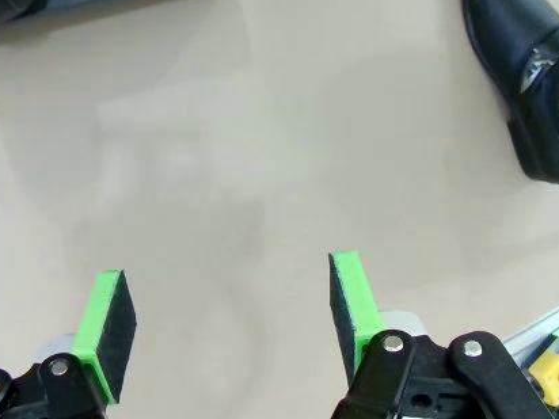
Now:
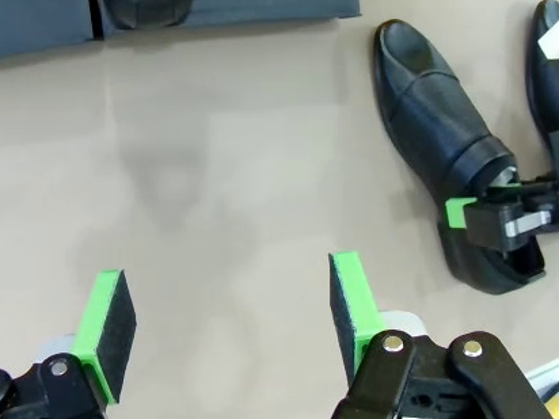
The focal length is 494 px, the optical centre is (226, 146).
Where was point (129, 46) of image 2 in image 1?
[6, 43]
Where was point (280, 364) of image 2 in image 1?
[215, 362]
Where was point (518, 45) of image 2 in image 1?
out of view
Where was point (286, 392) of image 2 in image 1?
[228, 391]
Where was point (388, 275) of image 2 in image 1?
[324, 254]
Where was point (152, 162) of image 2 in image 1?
[44, 163]
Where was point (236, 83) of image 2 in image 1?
[123, 64]
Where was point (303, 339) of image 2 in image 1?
[236, 334]
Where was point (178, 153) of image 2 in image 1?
[69, 151]
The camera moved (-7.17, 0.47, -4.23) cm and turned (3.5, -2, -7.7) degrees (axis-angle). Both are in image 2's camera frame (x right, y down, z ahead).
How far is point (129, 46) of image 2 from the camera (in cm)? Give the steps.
In image 1: (6, 43)
Lens distortion: too large to triangulate
Estimated depth: about 43.1 cm
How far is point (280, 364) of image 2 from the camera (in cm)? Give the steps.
In image 1: (215, 362)
Lens distortion: too large to triangulate
Estimated depth: about 42.2 cm
